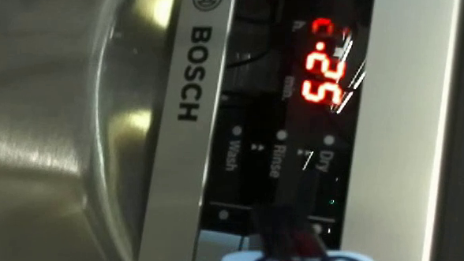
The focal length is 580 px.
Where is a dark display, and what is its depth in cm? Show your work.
Pixel: (285, 128)
Endpoints: (228, 49), (365, 69)
Apparent size = sqrt((365 - 228)**2 + (69 - 49)**2) = 138 px
Real size ~ 4.5 cm
Depth = focal length * real size / apparent size = 580 * 4.5 / 138 = 18.9 cm
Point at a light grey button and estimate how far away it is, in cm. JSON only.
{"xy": [211, 246], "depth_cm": 19.0}
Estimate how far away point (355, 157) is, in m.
0.18
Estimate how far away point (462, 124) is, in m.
0.18
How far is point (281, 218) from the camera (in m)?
0.15
